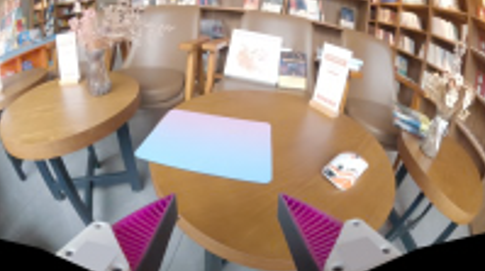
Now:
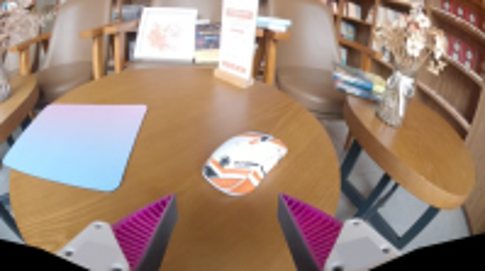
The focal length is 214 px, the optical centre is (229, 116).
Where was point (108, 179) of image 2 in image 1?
[261, 175]
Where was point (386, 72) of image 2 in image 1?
[430, 110]
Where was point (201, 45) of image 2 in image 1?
[284, 71]
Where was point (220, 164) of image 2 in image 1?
[337, 169]
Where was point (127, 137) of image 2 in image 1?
[264, 146]
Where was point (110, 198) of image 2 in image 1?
[267, 189]
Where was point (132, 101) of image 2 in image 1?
[254, 118]
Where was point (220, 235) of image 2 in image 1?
[337, 210]
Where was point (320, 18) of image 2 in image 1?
[382, 56]
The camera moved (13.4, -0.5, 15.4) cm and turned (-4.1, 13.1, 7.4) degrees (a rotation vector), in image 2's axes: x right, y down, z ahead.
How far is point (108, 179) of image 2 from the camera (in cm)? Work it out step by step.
Match in image 1: (261, 175)
Lens distortion: too large to triangulate
Estimated depth ≈ 22.9 cm
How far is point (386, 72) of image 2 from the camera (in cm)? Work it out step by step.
Match in image 1: (430, 110)
Lens distortion: too large to triangulate
Estimated depth ≈ 188.4 cm
